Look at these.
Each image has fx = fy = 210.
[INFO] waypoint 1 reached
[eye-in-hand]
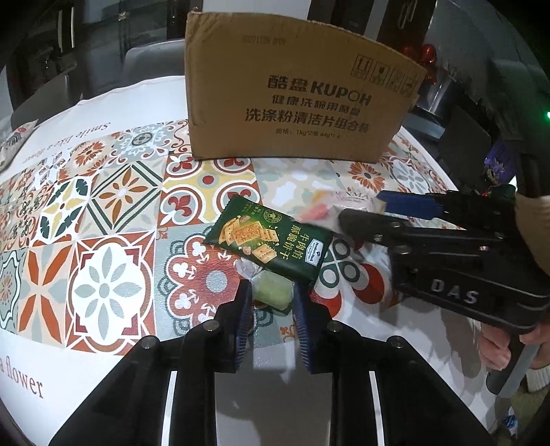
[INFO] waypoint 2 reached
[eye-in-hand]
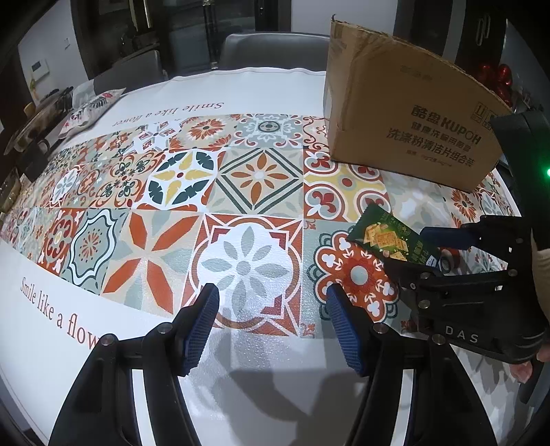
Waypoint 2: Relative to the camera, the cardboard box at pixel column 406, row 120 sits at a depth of 150 millimetres.
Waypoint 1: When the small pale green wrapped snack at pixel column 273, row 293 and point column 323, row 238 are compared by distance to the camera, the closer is the small pale green wrapped snack at pixel column 273, row 293.
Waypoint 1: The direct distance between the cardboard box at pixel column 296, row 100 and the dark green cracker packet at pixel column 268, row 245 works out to 129 millimetres.
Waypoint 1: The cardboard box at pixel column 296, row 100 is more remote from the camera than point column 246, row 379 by 53 millimetres.
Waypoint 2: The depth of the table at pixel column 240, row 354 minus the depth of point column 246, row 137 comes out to -122 millimetres.
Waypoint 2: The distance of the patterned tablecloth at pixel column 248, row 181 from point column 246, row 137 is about 84 millimetres.
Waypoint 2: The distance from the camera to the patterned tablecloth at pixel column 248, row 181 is 206 millimetres.
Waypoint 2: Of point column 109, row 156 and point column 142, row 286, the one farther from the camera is point column 109, row 156.
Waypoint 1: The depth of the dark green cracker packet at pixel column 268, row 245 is 145 millimetres.
